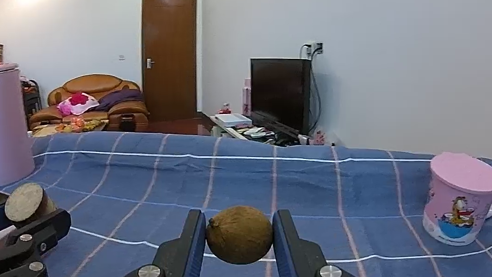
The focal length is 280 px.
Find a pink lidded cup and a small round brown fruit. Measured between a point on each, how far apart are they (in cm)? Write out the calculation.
Pink lidded cup: pixel (462, 198), depth ≈ 22.9 cm
Small round brown fruit: pixel (239, 234), depth ≈ 10.9 cm
Offset across the image ≈ 24.2 cm
Depth offset = 22.9 - 10.9 = 12.0 cm
Total distance = √(offset across the image² + depth offset²) = √(24.2² + 12.0²) = 27.0 cm
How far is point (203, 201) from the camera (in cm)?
37.1
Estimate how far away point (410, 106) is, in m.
1.04
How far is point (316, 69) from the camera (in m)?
1.66
